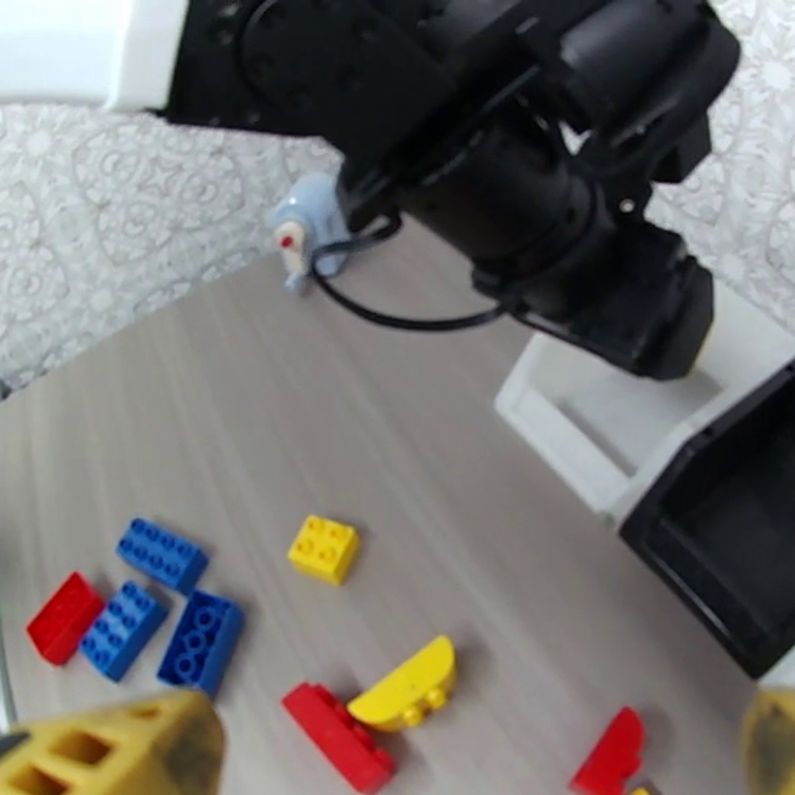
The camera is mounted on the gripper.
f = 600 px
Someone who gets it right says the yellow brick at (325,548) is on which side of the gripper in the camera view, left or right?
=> left
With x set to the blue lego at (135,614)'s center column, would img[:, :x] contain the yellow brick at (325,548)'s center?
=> no
